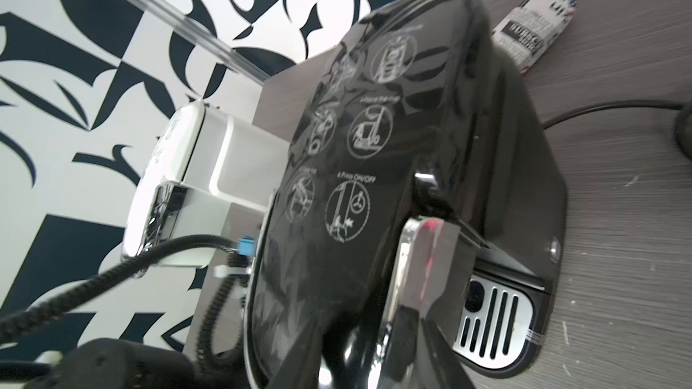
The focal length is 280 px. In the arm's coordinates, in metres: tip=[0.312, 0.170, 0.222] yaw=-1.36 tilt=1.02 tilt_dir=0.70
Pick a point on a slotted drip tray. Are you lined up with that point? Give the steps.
Slotted drip tray: at (492, 324)
Spot straight below the gripper: (379, 333)
Gap right in the picture ≈ -0.023 m (measured in the arm's xy plane; from this camera angle, the point appears right of the landing spot)
Gap up in the picture ≈ -0.009 m (measured in the arm's xy plane; from this camera angle, the point appears above the landing spot)
Picture right, in the arm's axes = (cos(yaw), sin(yaw)) = (cos(-1.36), sin(-1.36)) = (0.209, -0.978)
Picture up, in the arm's axes = (-sin(yaw), cos(yaw)) = (0.978, 0.209)
Move = gap right · picture right + gap up · picture up = -0.023 · (0.209, -0.978) + (-0.009) · (0.978, 0.209) = (-0.014, 0.021) m
Goal = tip + move = (0.312, 0.170) + (-0.014, 0.021) = (0.298, 0.191) m
Length of the move = √((-0.014)² + 0.021²) = 0.025 m
Lined up (within 0.02 m)? 0.025 ≥ 0.02, so no
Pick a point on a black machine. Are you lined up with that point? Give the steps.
Black machine: at (360, 183)
Spot straight below the gripper: (379, 333)
Gap right in the picture ≈ -0.004 m
Gap up in the picture ≈ 0.050 m
Picture right, in the arm's axes = (cos(yaw), sin(yaw)) = (cos(-1.36), sin(-1.36)) = (0.209, -0.978)
Picture up, in the arm's axes = (-sin(yaw), cos(yaw)) = (0.978, 0.209)
Move = gap right · picture right + gap up · picture up = -0.004 · (0.209, -0.978) + 0.050 · (0.978, 0.209) = (0.048, 0.014) m
Goal = tip + move = (0.312, 0.170) + (0.048, 0.014) = (0.360, 0.184) m
Length of the move = √(0.048² + 0.014²) = 0.050 m
Lined up (within 0.02 m)? 0.050 ≥ 0.02, so no
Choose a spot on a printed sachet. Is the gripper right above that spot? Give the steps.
Printed sachet: at (538, 26)
Spot straight below the gripper: (379, 333)
Gap right in the picture ≈ 0.069 m
Gap up in the picture ≈ 0.256 m
Picture right, in the arm's axes = (cos(yaw), sin(yaw)) = (cos(-1.36), sin(-1.36)) = (0.209, -0.978)
Picture up, in the arm's axes = (-sin(yaw), cos(yaw)) = (0.978, 0.209)
Move = gap right · picture right + gap up · picture up = 0.069 · (0.209, -0.978) + 0.256 · (0.978, 0.209) = (0.265, -0.014) m
Goal = tip + move = (0.312, 0.170) + (0.265, -0.014) = (0.577, 0.156) m
Length of the move = √(0.265² + (-0.014)²) = 0.265 m
Lined up (within 0.02 m)? 0.265 ≥ 0.02, so no
